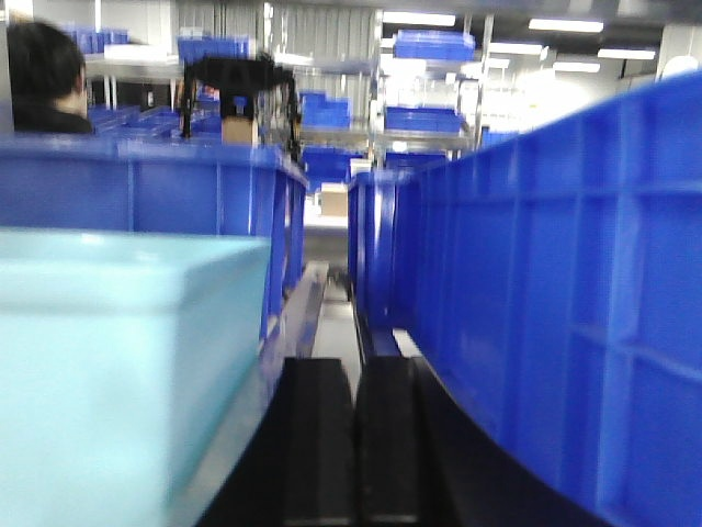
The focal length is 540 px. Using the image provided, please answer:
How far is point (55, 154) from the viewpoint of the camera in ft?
1.384

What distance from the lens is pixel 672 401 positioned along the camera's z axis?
0.537 ft

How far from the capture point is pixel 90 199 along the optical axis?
43.7 cm

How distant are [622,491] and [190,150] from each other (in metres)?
0.361

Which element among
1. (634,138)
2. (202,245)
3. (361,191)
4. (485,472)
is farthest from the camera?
(361,191)

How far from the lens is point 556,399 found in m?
0.226

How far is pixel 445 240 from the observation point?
0.414 meters

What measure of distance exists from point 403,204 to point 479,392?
28.1 centimetres

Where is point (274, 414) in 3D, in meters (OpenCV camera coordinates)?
(-0.013, 0.028, 0.091)

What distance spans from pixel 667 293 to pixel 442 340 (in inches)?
10.11

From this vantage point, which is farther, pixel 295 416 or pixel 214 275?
pixel 214 275

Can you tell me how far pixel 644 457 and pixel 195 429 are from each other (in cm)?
17.3

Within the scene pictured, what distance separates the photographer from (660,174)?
0.169 meters

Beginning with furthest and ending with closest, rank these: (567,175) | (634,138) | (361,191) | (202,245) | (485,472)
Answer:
(361,191)
(202,245)
(567,175)
(634,138)
(485,472)

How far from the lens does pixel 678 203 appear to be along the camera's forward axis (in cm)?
16.2

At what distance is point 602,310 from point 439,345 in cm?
23.9

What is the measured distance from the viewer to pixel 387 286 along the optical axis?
0.602 m

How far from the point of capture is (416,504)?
7.4 cm

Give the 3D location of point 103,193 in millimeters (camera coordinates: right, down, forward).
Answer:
(-197, -42, 437)

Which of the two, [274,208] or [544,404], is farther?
[274,208]

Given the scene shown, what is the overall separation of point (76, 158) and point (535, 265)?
1.178ft

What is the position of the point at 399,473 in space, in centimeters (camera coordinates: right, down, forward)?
(0.7, 3.3, 7.9)

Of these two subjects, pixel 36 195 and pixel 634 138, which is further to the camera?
pixel 36 195
